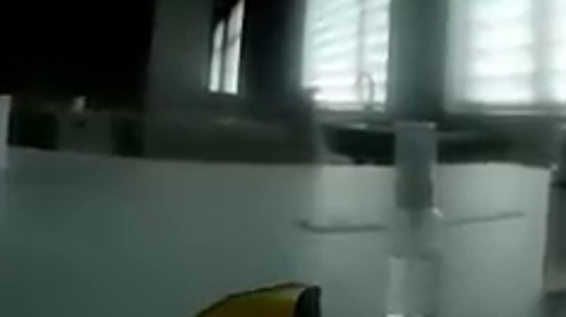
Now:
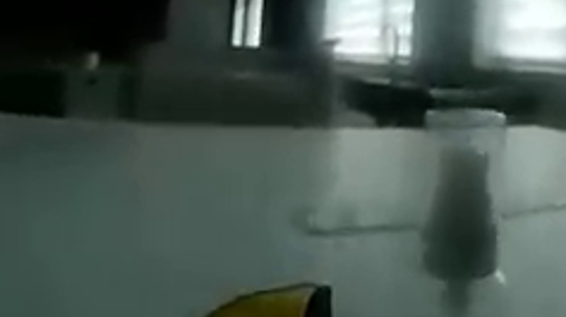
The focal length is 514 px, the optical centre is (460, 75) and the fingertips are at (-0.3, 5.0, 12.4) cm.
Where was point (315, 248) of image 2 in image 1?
[304, 269]
